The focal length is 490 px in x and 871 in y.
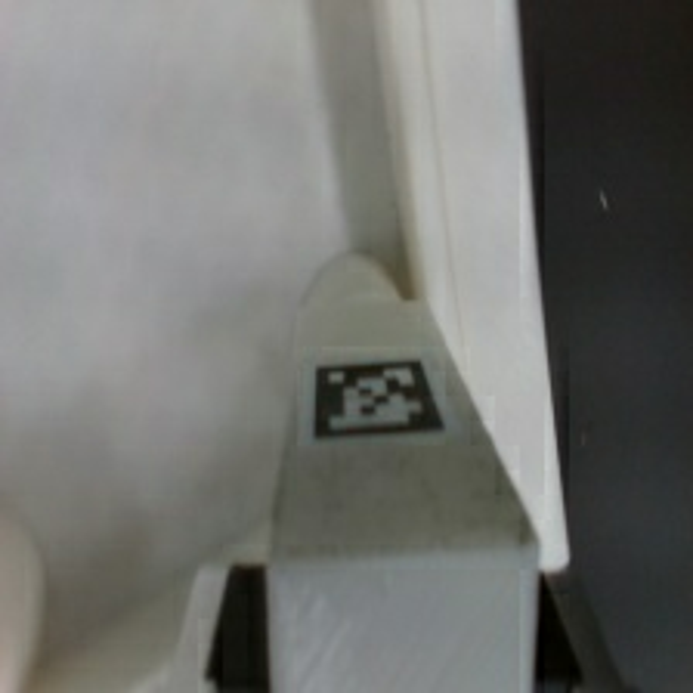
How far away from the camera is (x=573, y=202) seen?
0.486ft

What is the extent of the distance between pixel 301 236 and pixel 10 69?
7.6 centimetres

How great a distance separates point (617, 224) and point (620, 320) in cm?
1.8

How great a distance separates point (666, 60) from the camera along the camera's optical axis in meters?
0.145

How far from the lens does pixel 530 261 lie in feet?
0.388

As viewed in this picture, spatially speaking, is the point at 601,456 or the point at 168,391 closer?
the point at 168,391

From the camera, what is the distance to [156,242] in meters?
0.133

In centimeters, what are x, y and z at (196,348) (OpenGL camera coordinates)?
(-4.4, -0.1, -13.9)

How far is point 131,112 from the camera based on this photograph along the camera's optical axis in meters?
0.127

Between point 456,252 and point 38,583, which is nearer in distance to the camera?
point 456,252

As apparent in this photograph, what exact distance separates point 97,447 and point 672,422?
0.182m

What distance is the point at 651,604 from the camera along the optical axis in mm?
176

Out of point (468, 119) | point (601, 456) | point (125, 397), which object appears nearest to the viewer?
point (468, 119)

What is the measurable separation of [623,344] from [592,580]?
0.048 m

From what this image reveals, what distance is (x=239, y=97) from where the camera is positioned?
13.0cm

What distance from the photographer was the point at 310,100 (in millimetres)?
132

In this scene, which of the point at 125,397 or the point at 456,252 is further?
the point at 125,397

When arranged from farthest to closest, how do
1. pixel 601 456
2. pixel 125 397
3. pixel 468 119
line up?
pixel 601 456 > pixel 125 397 > pixel 468 119

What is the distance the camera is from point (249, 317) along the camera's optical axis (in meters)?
0.139

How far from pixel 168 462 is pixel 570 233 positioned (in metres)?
0.127

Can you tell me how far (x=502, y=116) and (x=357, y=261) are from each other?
0.045 meters

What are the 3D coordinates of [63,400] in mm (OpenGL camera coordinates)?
(-81, -9, -137)

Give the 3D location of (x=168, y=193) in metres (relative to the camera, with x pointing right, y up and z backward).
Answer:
(-0.049, 0.022, -0.132)
